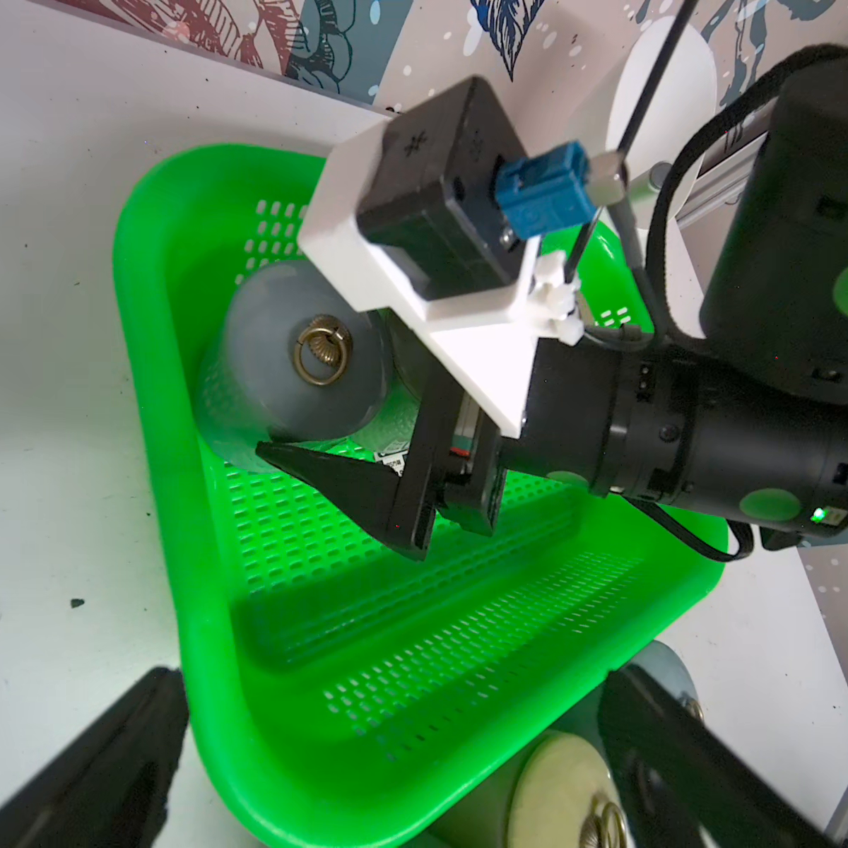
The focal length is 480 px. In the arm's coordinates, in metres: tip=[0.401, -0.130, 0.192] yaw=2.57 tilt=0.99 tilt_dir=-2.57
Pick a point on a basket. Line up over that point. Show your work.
Basket: at (374, 673)
Where the gripper would land: (203, 651)
Error right in the image ≈ 0.082 m
Error up in the image ≈ -0.010 m
Image right, in the arm's axes = (cos(yaw), sin(yaw)) = (cos(2.57), sin(2.57)) = (-0.841, 0.541)
Image up, in the arm's axes = (-sin(yaw), cos(yaw)) = (-0.541, -0.841)
Move = error right × image right + error up × image up = 0.082 × (-0.841, 0.541) + (-0.010) × (-0.541, -0.841) = (-0.064, 0.053) m
Goal = tip + move = (0.401, -0.130) + (-0.064, 0.053) = (0.337, -0.077) m
Distance to move = √((-0.064)² + 0.053²) = 0.083 m
Lined up to begin with (within 0.02 m)? 0.083 ≥ 0.02, so no
